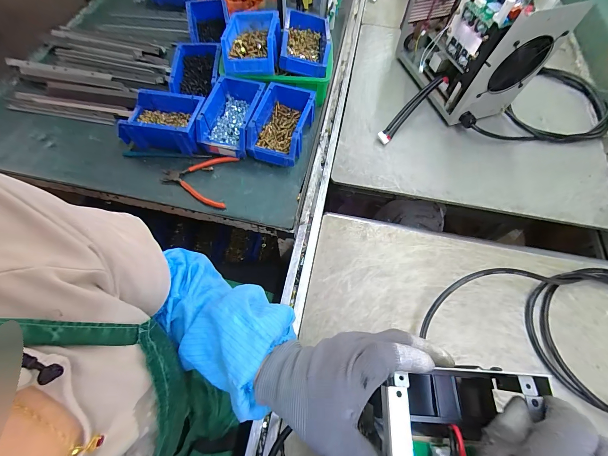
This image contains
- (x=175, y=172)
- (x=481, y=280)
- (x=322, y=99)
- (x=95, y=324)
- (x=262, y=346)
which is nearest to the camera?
(x=95, y=324)

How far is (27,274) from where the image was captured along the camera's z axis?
159 millimetres

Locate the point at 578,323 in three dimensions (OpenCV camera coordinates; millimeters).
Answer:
(460, 160, 442)

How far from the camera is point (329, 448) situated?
0.199 metres

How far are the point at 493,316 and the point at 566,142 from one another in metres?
0.475

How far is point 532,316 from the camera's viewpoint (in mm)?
448

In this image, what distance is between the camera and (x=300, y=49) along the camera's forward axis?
0.609 meters

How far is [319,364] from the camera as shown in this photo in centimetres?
21.5

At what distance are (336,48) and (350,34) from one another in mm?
83

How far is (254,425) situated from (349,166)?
49.4 centimetres

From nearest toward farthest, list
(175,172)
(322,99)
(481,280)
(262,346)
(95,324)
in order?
(95,324) → (262,346) → (481,280) → (175,172) → (322,99)

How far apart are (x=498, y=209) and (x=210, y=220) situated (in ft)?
1.907

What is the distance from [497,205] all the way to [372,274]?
12.10 inches

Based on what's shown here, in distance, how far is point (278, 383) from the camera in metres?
0.228

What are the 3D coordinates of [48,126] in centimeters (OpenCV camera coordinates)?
(-55.9, -22.3, 58.2)

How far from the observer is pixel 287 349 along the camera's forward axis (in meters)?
0.256

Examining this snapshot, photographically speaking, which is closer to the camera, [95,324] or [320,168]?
[95,324]

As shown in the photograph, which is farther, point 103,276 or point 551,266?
point 551,266

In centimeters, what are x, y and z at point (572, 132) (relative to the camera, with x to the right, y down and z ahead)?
(63.2, -22.5, 61.8)

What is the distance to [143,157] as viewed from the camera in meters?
0.550

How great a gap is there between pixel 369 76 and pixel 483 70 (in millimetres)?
286

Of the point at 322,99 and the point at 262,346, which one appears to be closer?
the point at 262,346

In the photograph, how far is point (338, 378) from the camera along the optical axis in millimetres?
197
